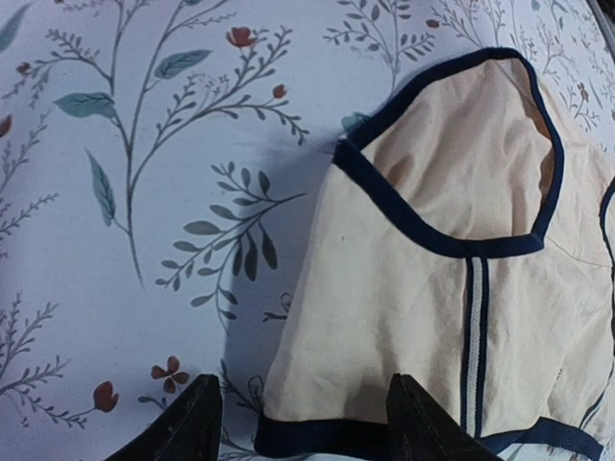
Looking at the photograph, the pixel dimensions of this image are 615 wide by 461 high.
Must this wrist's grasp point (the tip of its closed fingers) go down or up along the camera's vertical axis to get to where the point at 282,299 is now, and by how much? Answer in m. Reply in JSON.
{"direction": "up", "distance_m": 0.028}

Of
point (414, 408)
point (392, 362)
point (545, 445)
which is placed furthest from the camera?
point (545, 445)

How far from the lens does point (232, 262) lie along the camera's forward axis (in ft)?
0.340

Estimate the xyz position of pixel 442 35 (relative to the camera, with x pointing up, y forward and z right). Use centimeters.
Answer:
(10.1, 14.3, 7.3)

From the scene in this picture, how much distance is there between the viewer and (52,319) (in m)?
0.086

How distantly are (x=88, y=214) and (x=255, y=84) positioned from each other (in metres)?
0.076

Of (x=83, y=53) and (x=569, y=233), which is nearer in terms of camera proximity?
(x=83, y=53)

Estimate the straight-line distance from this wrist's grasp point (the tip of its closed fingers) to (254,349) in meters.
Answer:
0.022

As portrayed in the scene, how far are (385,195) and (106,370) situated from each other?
0.108 metres

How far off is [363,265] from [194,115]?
0.077m

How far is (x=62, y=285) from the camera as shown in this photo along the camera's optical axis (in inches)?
3.49

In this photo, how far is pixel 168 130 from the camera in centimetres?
10.4

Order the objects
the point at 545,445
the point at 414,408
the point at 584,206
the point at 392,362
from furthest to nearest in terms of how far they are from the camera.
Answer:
the point at 584,206 > the point at 545,445 > the point at 392,362 > the point at 414,408

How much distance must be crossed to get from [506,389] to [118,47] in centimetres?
19.7

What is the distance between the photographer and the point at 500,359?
9.3cm

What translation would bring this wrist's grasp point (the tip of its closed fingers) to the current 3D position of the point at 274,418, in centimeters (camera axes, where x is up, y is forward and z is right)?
(-0.4, -1.0, -0.9)

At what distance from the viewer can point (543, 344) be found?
10.7 cm

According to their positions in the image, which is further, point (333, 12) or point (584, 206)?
point (584, 206)

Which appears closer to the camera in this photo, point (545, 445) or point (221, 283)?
point (221, 283)

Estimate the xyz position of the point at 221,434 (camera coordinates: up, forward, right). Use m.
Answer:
(-0.071, 0.094, -0.028)

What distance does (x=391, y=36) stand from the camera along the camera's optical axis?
0.134 meters

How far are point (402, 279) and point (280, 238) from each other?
42 millimetres

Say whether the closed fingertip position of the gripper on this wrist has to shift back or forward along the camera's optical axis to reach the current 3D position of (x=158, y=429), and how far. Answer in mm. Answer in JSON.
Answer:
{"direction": "back", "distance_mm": 33}

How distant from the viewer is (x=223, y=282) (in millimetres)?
102

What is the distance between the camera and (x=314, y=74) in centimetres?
12.0

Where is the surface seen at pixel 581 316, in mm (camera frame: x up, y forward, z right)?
(-54, 142, 166)

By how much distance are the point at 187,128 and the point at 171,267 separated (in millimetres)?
48
